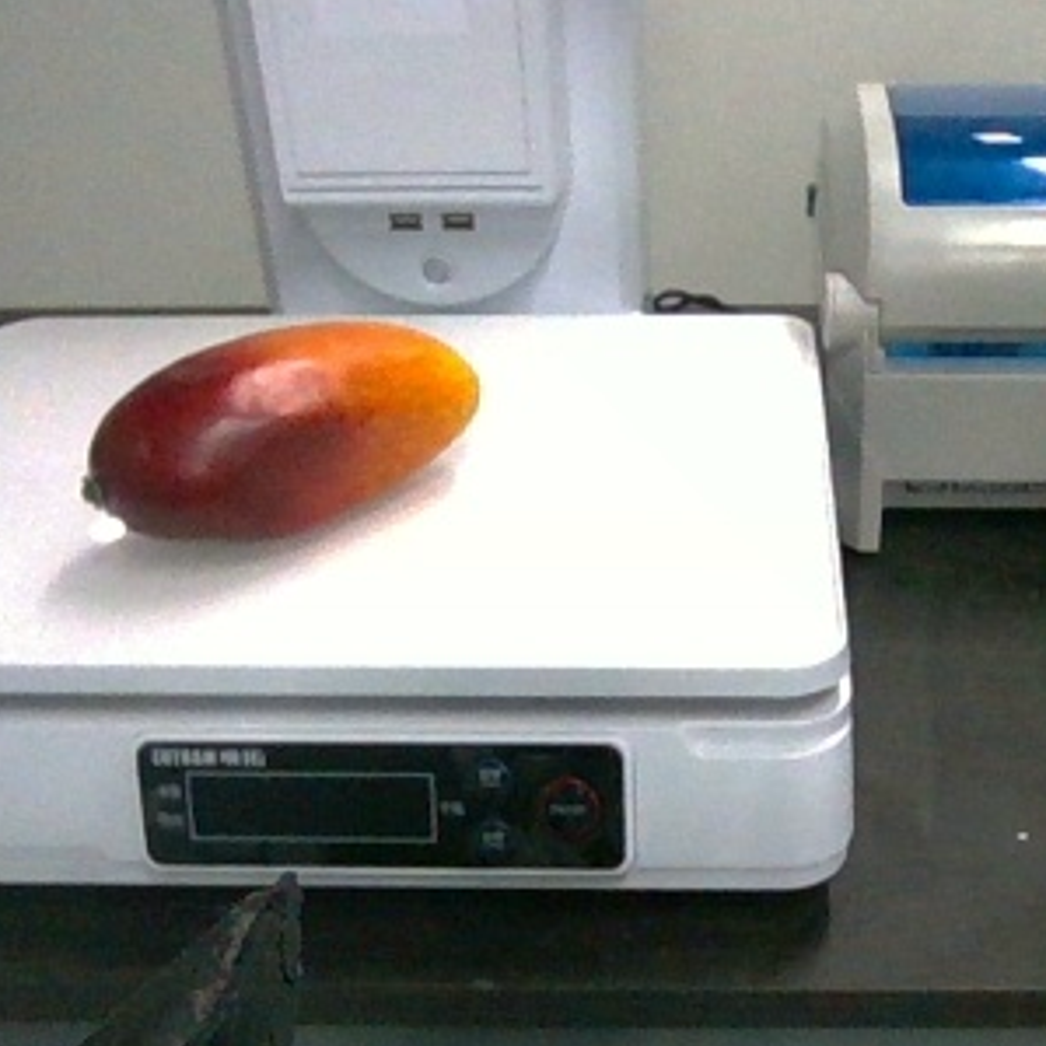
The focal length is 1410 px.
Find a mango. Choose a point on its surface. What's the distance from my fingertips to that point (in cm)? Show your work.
Where the fingertips would meet: at (853, 933), depth ≈ 10.1 cm
Mango: at (281, 428), depth ≈ 40.0 cm
Ahead = object depth - fingertip depth = 40.0 - 10.1 = 29.9 cm
Right of the fingertips ≈ -13.6 cm
Down from the fingertips ≈ -7.6 cm
Distance = √(ahead² + right² + down²) = √(29.9² + (-13.6)² + (-7.6)²) = 33.7 cm
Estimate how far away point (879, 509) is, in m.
0.604
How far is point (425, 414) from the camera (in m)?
0.437
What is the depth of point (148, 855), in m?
0.387
